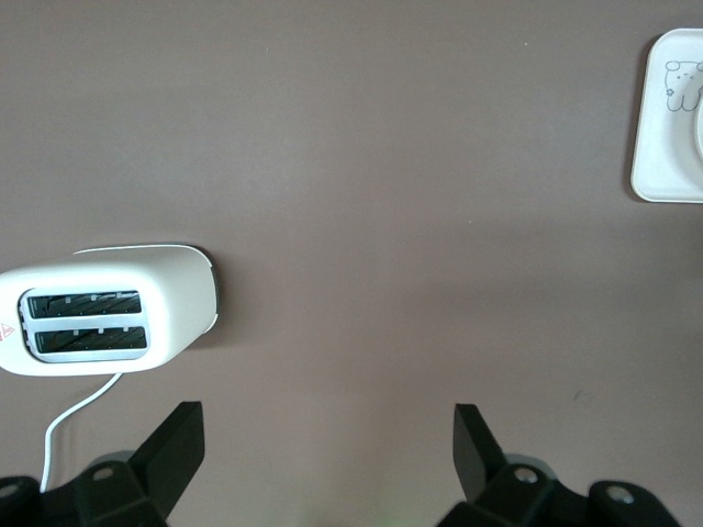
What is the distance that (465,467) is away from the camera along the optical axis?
0.133 m

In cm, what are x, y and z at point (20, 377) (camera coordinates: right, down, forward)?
(-52.0, 16.9, 65.6)

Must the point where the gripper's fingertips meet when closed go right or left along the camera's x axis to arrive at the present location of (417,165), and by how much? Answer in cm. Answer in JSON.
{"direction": "right", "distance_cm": 9.7}

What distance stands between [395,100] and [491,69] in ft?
0.436

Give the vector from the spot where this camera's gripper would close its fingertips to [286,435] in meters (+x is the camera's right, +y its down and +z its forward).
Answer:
(-0.098, 0.200, 0.502)

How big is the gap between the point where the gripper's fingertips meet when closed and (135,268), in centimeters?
39.0

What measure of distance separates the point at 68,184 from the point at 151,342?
0.969ft

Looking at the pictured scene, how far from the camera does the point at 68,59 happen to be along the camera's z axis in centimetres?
57.0

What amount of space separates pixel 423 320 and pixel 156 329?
1.176ft

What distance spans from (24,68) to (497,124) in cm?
64.5

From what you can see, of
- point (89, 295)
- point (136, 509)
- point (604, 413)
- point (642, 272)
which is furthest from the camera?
point (604, 413)

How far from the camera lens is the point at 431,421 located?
0.659 meters

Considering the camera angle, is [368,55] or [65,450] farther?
[65,450]

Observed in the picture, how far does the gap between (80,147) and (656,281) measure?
84.4 centimetres

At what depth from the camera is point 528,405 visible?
2.138 feet

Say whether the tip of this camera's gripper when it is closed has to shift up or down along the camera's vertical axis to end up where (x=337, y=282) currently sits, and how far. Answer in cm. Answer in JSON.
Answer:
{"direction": "up", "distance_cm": 4.1}

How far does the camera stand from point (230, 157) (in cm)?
59.1

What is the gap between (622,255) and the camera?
60.7cm

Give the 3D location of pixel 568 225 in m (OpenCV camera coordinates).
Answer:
(0.303, -0.060, 0.600)

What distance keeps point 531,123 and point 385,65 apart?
21.3cm

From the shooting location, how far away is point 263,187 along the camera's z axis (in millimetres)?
597

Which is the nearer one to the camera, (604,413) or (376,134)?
(376,134)

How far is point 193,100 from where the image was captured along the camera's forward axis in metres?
0.577

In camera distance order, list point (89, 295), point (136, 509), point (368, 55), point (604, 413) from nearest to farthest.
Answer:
1. point (136, 509)
2. point (89, 295)
3. point (368, 55)
4. point (604, 413)

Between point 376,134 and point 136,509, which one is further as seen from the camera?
point 376,134

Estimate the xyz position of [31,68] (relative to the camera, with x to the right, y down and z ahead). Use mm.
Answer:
(-438, -271, 573)

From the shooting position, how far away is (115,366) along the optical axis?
0.488m
